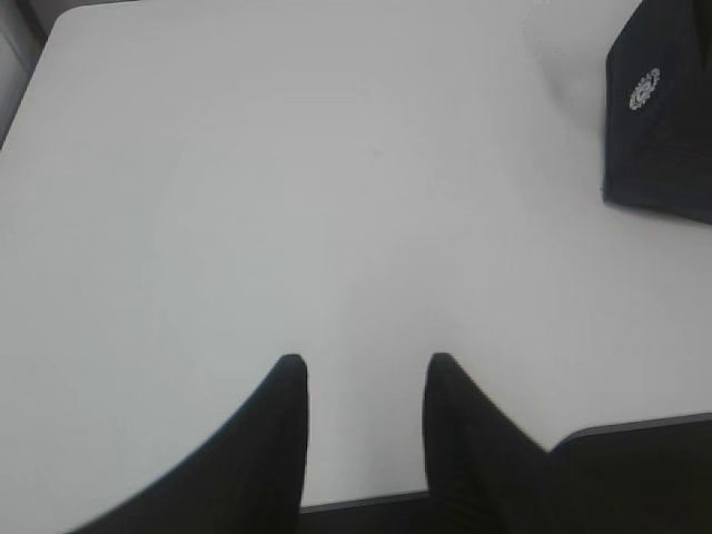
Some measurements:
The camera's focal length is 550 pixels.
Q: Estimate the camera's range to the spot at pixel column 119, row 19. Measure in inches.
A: 26.3
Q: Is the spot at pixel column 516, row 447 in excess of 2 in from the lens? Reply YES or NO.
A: YES
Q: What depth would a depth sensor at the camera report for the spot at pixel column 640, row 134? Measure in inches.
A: 16.4
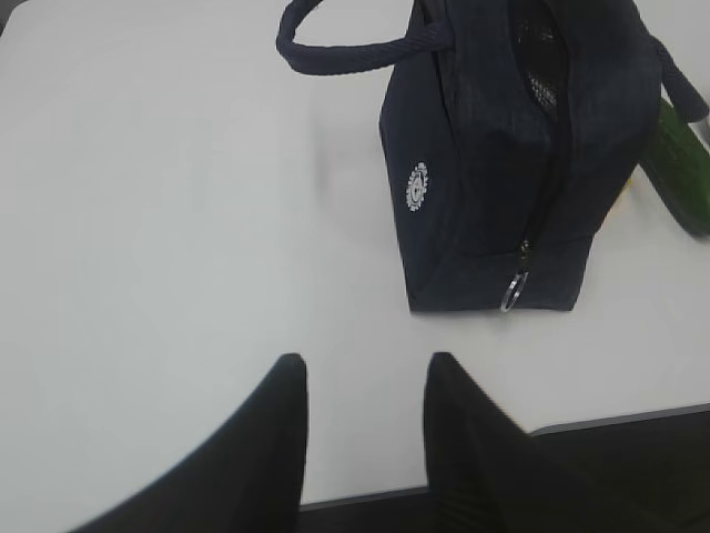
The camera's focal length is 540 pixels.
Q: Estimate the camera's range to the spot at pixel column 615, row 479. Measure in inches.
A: 13.1
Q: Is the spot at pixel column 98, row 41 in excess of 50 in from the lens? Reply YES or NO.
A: NO
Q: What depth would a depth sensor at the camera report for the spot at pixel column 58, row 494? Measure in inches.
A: 13.3
